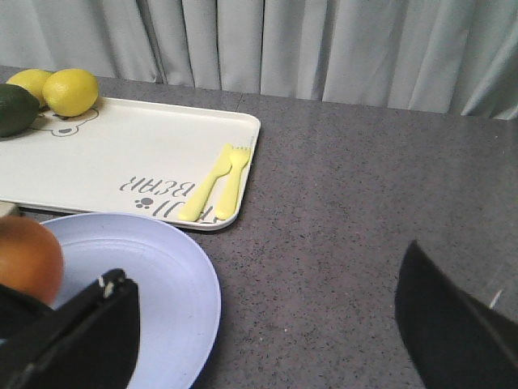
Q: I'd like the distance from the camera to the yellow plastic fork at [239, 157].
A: about 52.2 cm
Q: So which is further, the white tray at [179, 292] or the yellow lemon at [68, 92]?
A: the yellow lemon
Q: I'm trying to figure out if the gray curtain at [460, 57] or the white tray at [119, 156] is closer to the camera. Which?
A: the white tray
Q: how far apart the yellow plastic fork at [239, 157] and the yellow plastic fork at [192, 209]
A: about 11.7 cm
